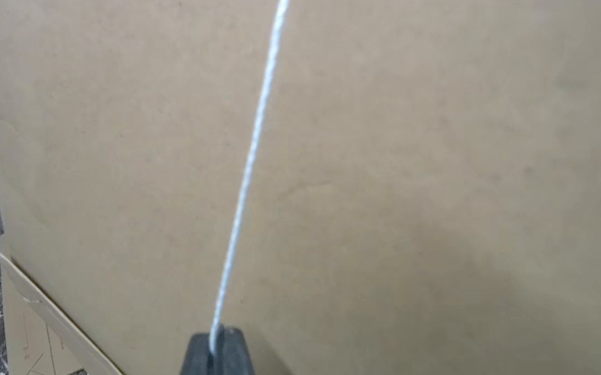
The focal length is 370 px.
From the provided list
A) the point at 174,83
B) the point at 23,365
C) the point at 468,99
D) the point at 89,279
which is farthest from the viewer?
the point at 23,365

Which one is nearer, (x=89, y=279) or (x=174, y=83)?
(x=174, y=83)

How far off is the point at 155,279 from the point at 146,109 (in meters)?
0.056

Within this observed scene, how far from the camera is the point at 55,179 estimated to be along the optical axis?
12.7 cm

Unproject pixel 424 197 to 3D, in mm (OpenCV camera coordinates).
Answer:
(22, 1, 78)

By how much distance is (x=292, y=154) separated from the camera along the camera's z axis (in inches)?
3.41

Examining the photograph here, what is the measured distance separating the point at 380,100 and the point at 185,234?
0.067m

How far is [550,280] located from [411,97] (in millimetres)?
36

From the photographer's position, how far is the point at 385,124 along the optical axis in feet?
0.250

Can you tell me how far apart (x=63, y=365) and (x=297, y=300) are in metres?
0.384

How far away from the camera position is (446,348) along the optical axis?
0.290 ft

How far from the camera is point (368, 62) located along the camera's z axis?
0.073 meters

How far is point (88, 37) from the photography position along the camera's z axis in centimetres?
9.5

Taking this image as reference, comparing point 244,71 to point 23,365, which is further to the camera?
point 23,365

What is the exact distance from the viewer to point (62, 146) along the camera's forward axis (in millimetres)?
117

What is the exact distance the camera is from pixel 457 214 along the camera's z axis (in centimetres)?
7.7

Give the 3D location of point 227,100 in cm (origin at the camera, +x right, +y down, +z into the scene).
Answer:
(-1.8, -2.0, 8.8)

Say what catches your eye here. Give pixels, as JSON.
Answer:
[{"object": "string", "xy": [268, 86]}]
